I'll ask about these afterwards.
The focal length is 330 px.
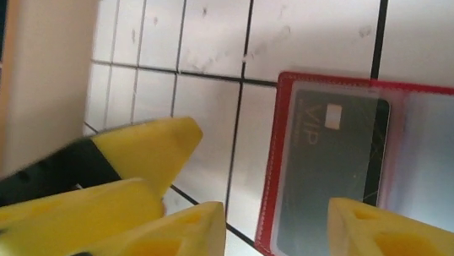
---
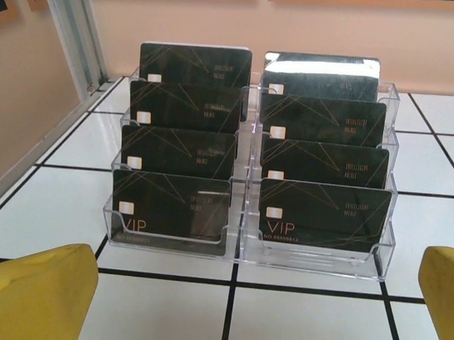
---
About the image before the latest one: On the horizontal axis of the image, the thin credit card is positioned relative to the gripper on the right.
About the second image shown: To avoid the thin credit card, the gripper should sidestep left.
